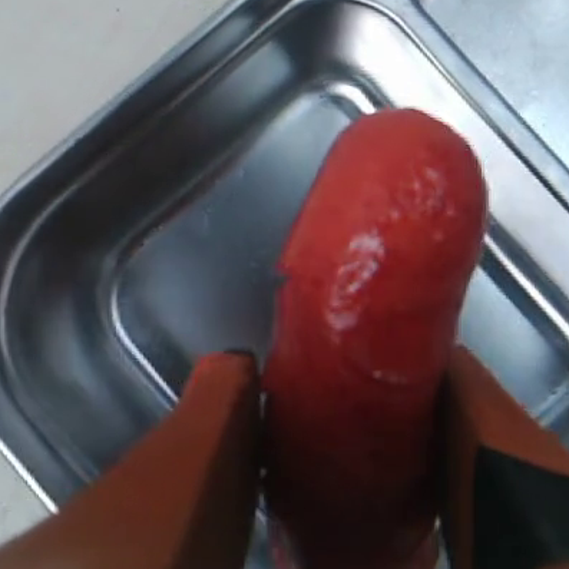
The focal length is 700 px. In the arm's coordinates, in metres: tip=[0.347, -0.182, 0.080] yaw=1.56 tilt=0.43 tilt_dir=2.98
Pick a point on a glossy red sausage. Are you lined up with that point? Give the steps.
Glossy red sausage: at (374, 318)
Spot straight below the gripper: (345, 403)
Offset right in the image ≈ 0.001 m
Offset up in the image ≈ 0.017 m
Image right, in the arm's axes = (cos(yaw), sin(yaw)) = (cos(1.56), sin(1.56)) = (0.011, 1.000)
Image up, in the arm's axes = (-sin(yaw), cos(yaw)) = (-1.000, 0.011)
Move = offset right × image right + offset up × image up = 0.001 × (0.011, 1.000) + 0.017 × (-1.000, 0.011) = (-0.017, 0.001) m
Target = tip + move = (0.347, -0.182) + (-0.017, 0.001) = (0.330, -0.181) m
Distance to move = √((-0.017)² + 0.001²) = 0.017 m
Lined up (within 0.02 m)? 0.017 < 0.02, so yes
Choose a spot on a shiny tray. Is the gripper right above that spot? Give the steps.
Shiny tray: at (36, 334)
Spot straight below the gripper: (345, 403)
Offset right in the image ≈ -0.068 m
Offset up in the image ≈ 0.007 m
Image right, in the arm's axes = (cos(yaw), sin(yaw)) = (cos(1.56), sin(1.56)) = (0.011, 1.000)
Image up, in the arm's axes = (-sin(yaw), cos(yaw)) = (-1.000, 0.011)
Move = offset right × image right + offset up × image up = -0.068 × (0.011, 1.000) + 0.007 × (-1.000, 0.011) = (-0.008, -0.068) m
Target = tip + move = (0.347, -0.182) + (-0.008, -0.068) = (0.339, -0.250) m
Distance to move = √((-0.008)² + (-0.068)²) = 0.068 m
Lined up (within 0.02 m)? 0.068 ≥ 0.02, so no
